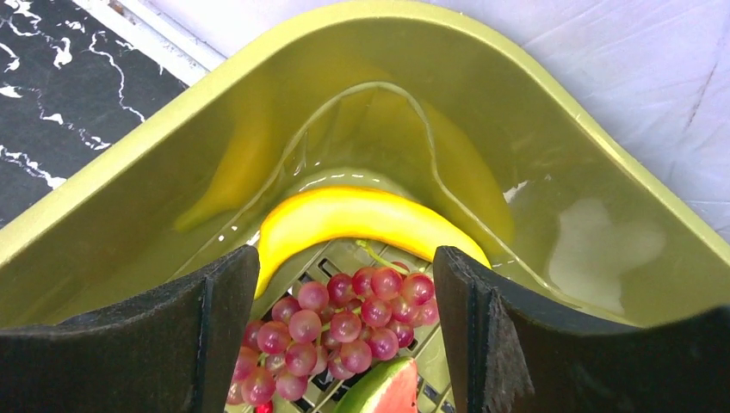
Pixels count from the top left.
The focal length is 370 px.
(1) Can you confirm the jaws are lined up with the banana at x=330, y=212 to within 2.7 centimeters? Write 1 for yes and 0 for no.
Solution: 0
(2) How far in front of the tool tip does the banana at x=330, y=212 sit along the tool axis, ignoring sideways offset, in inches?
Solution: 2.4 inches
